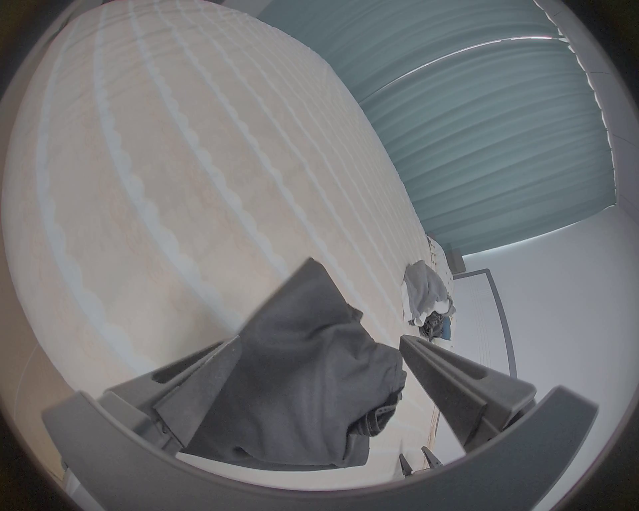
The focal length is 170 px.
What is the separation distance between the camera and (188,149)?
0.131 meters

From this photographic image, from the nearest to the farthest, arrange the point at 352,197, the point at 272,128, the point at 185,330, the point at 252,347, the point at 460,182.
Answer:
the point at 185,330 < the point at 252,347 < the point at 272,128 < the point at 352,197 < the point at 460,182

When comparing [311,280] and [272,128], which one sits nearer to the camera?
[311,280]

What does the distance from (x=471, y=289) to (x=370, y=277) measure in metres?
1.344

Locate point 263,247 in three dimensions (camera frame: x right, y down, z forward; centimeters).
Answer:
(-5.9, -0.9, 17.8)

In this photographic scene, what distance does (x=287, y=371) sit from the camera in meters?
0.147

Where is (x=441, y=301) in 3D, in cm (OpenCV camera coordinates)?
(37.5, 14.1, 45.0)

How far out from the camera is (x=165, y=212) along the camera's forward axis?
0.111 meters

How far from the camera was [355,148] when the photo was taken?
0.497 metres

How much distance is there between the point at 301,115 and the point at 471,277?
5.410ft

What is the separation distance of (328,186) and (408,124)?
139.5cm

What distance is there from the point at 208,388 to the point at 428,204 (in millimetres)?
1771

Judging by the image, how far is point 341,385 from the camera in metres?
0.186

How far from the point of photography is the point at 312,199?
0.259 meters

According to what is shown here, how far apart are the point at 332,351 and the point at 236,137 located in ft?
0.950

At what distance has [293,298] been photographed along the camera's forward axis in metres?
0.175

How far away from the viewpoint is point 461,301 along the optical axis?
3.472ft

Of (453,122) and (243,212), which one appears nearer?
(243,212)

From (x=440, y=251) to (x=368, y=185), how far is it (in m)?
1.033

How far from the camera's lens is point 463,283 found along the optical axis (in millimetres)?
1165

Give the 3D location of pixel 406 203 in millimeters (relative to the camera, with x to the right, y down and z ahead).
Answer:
(518, -312, 931)

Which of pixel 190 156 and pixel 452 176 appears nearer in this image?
pixel 190 156

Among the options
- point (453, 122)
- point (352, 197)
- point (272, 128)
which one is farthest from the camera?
point (453, 122)
